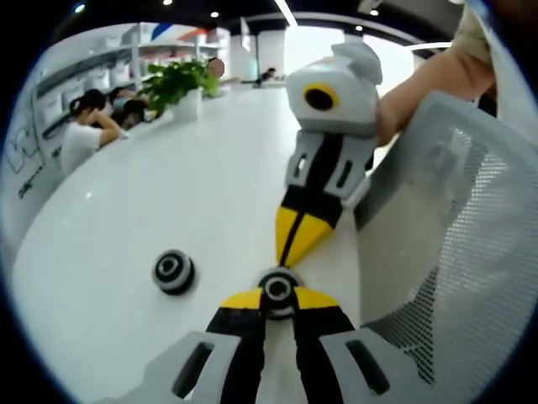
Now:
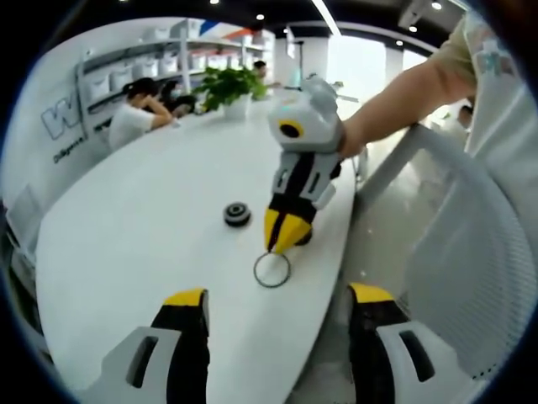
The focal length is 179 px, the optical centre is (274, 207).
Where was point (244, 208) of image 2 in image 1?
[180, 261]
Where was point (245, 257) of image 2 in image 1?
hidden
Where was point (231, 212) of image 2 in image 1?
[162, 273]
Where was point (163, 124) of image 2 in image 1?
[113, 139]
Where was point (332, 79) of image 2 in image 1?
[290, 70]
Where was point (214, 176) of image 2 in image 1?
[149, 201]
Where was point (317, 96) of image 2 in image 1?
moved
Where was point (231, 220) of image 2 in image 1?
[166, 288]
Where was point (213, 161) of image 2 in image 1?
[151, 177]
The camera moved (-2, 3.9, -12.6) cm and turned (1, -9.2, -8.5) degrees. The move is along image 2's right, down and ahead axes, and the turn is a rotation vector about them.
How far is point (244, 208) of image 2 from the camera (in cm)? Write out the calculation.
Match in image 1: (180, 261)
Lens distortion: too large to triangulate
Depth ≈ 27.7 cm
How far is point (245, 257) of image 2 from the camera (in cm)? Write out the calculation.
Match in image 1: hidden, so can't triangulate
Depth ≈ 23.0 cm
